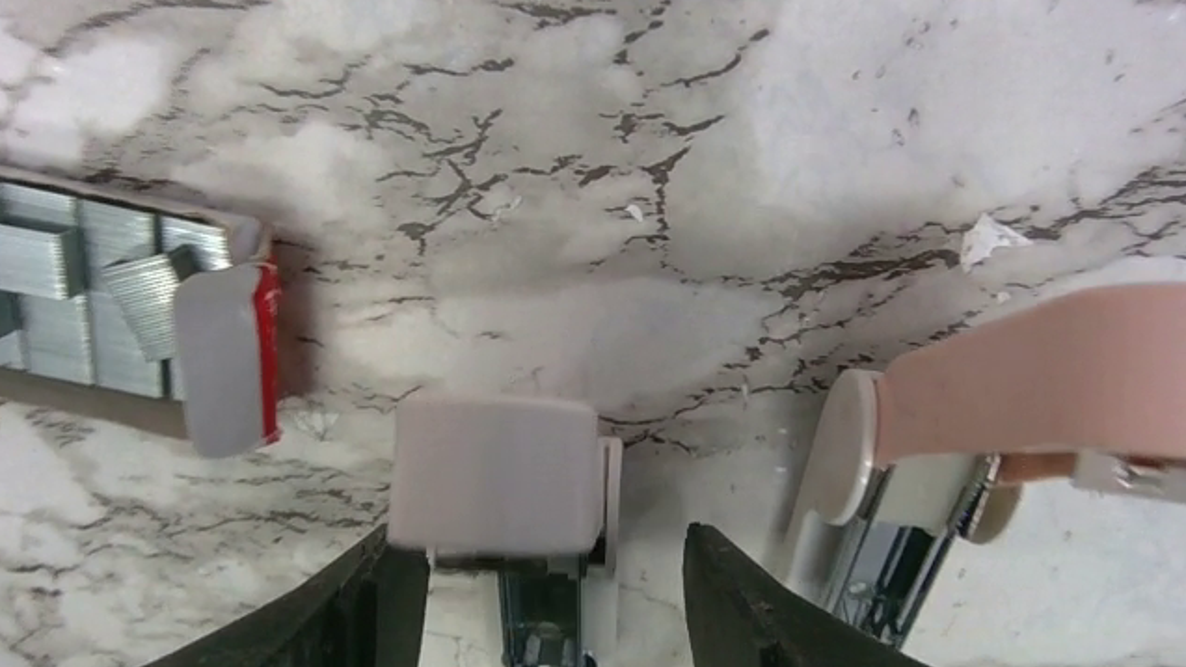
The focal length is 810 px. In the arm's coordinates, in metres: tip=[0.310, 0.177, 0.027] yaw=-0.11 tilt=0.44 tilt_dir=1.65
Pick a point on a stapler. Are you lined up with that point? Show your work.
Stapler: pixel (1119, 388)
Going straight down, the gripper lands at: (551, 541)
Gap right in the picture ≈ 0.059 m
Gap up in the picture ≈ 0.054 m
Picture right, in the arm's axes = (cos(yaw), sin(yaw)) = (cos(-0.11), sin(-0.11)) = (0.994, -0.110)
Picture up, in the arm's axes = (-sin(yaw), cos(yaw)) = (0.110, 0.994)
Move = gap right × picture right + gap up × picture up = 0.059 × (0.994, -0.110) + 0.054 × (0.110, 0.994) = (0.065, 0.047) m
Target = tip + move = (0.310, 0.177) + (0.065, 0.047) = (0.375, 0.224) m
Length of the move = √(0.065² + 0.047²) = 0.080 m
Lined up (within 0.02 m)? 0.080 ≥ 0.02, so no
